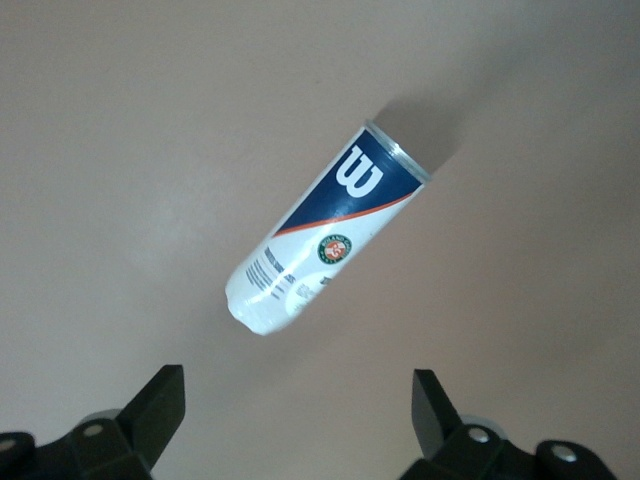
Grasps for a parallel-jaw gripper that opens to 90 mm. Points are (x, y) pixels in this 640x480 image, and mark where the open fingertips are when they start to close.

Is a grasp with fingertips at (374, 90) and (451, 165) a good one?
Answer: No

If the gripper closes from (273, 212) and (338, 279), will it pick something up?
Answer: Yes

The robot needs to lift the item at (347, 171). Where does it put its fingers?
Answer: [[278, 204], [352, 267]]

